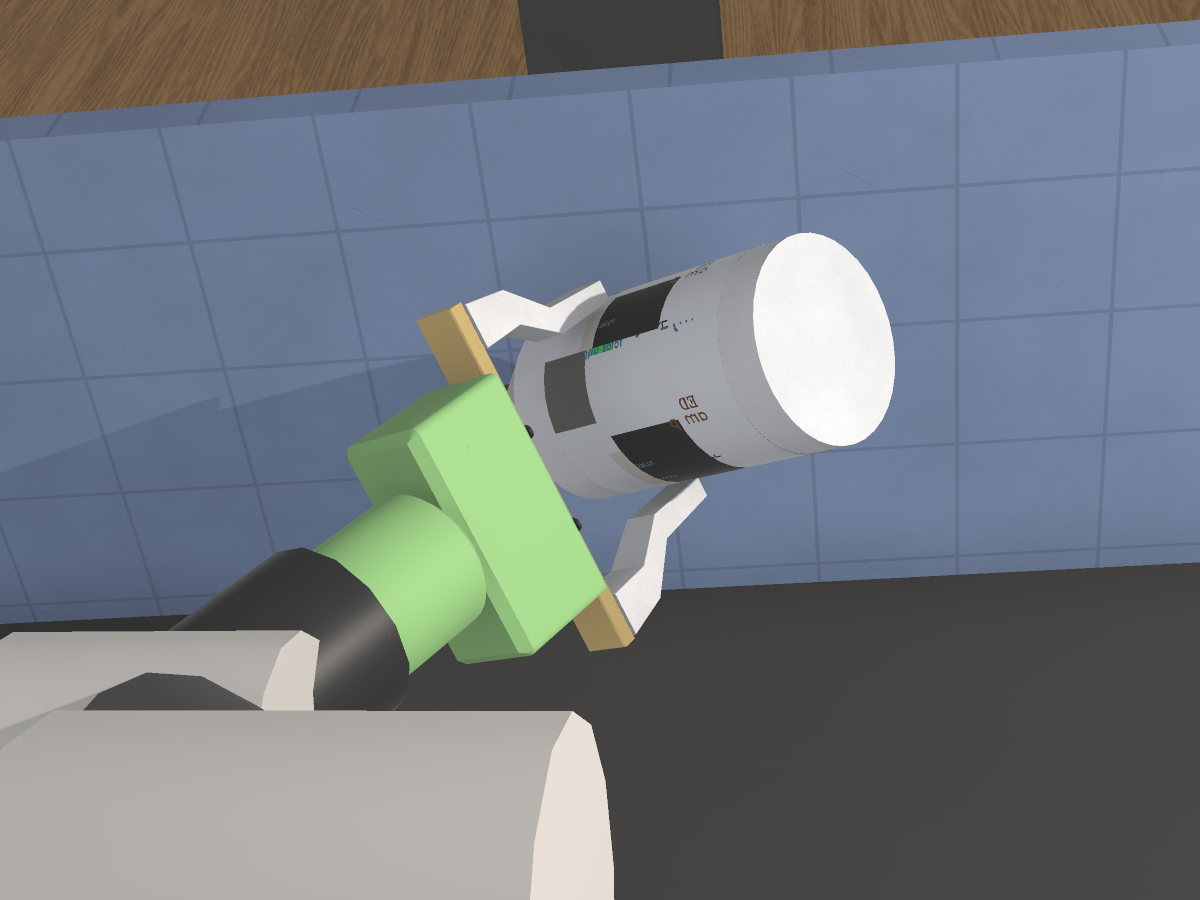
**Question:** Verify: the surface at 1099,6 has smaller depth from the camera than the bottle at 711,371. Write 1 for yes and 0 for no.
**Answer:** 0

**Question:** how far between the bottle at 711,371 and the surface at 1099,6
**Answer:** About 257.6 cm.

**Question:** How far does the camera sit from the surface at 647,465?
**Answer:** About 62.1 cm.

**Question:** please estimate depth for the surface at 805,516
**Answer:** About 75.2 cm.

